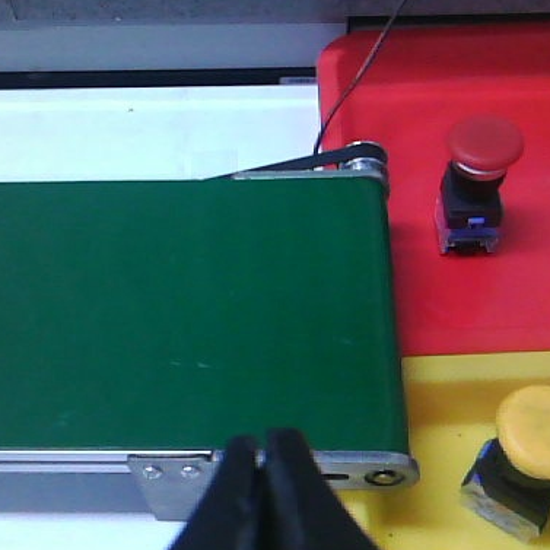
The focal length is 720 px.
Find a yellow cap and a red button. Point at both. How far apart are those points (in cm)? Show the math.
Yellow cap: pixel (549, 435), depth ~ 26.5 cm
Red button: pixel (485, 143), depth ~ 35.8 cm
Gap in the image plane ~ 12.7 cm
Depth gap = 35.8 - 26.5 = 9.3 cm
Distance = sqrt(gap in the image plane**2 + depth gap**2) = sqrt(12.7**2 + 9.3**2) = 15.7 cm
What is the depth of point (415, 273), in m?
0.406
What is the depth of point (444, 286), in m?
0.399
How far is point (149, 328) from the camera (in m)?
0.316
